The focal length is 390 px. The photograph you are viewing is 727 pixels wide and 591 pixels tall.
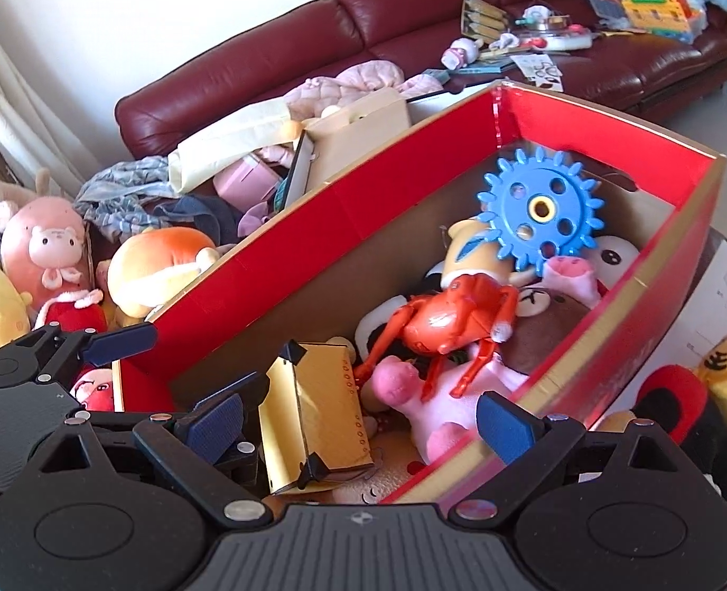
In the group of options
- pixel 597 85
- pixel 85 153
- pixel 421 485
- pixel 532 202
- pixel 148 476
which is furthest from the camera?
pixel 85 153

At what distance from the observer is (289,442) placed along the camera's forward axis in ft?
0.870

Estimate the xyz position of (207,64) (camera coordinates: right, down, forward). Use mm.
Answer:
(-534, -796, 1116)

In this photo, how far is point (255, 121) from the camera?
810 mm

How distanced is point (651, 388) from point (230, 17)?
5.392ft

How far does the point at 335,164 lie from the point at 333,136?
0.421ft

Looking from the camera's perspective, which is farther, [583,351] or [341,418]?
[341,418]

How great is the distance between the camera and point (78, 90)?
1075 millimetres

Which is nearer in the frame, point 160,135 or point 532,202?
point 532,202

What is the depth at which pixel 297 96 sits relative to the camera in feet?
3.568

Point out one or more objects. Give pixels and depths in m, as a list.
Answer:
- box (551,132): 0.359 m

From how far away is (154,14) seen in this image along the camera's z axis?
105.0 centimetres

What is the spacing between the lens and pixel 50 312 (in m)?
0.507

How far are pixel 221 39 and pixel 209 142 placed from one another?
2.600ft

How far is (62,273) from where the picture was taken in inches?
24.56

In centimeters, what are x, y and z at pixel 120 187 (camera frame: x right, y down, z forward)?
(-64.6, -28.9, 88.6)

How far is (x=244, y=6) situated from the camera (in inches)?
46.26

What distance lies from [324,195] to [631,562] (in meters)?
0.351
